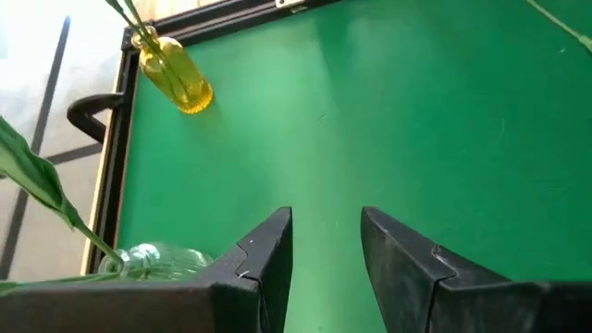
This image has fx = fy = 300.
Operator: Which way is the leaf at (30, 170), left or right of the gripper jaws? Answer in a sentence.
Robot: The side of the gripper that the leaf at (30, 170) is on is the left.
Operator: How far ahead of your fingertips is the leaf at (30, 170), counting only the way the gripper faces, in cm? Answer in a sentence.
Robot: Along the gripper's pointing direction, the leaf at (30, 170) lies ahead of the fingertips by 5.9 cm.
